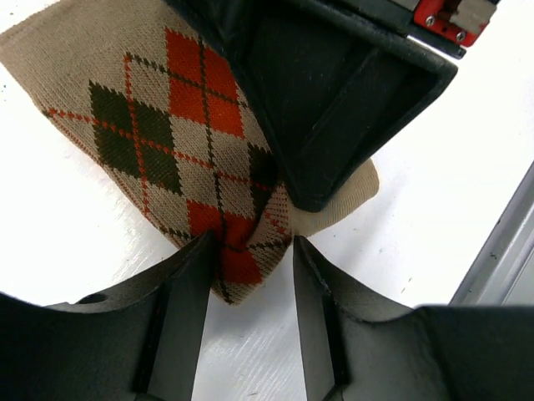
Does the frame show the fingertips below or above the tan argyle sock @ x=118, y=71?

below

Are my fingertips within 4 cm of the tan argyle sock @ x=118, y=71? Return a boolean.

false

